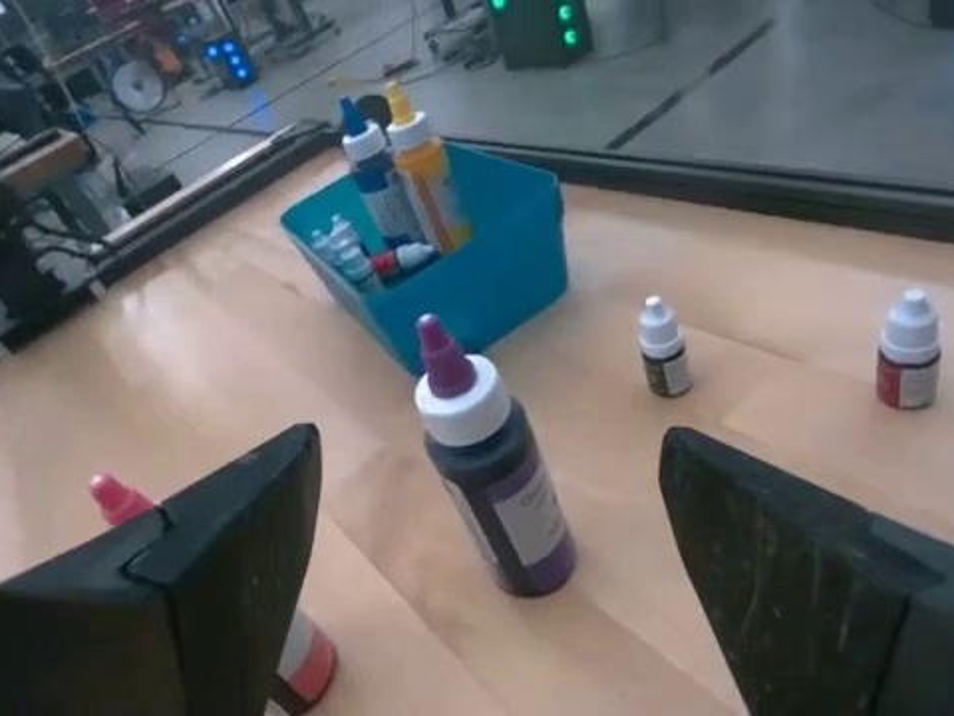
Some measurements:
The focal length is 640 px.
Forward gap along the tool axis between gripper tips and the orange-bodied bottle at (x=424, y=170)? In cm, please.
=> The orange-bodied bottle at (x=424, y=170): 34.0 centimetres.
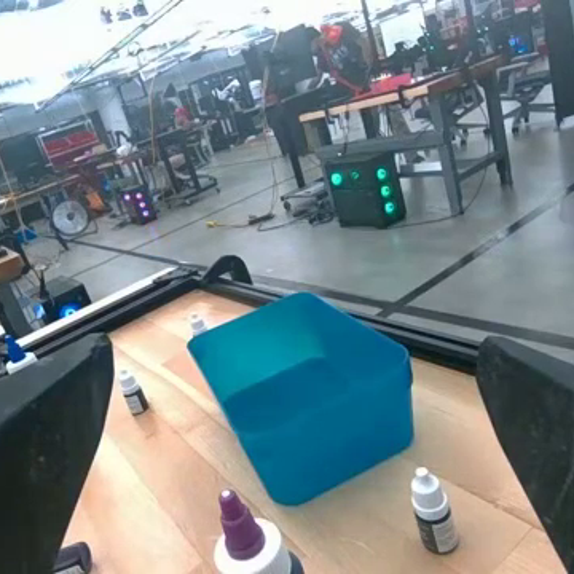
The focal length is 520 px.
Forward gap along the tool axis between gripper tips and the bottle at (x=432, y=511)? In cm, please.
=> The bottle at (x=432, y=511): 11.0 centimetres.
